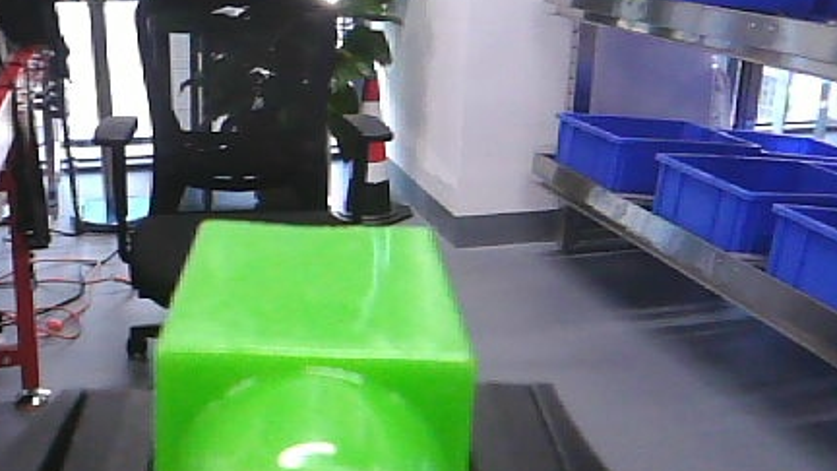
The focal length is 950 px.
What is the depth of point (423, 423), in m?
0.090
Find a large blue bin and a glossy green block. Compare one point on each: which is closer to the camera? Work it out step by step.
Large blue bin: at (710, 194), depth ~ 220.2 cm
Glossy green block: at (318, 365), depth ~ 9.0 cm
Comparison: 9.0 < 220.2
Closer: glossy green block
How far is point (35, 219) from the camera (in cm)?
204.4
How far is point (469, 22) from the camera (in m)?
2.828
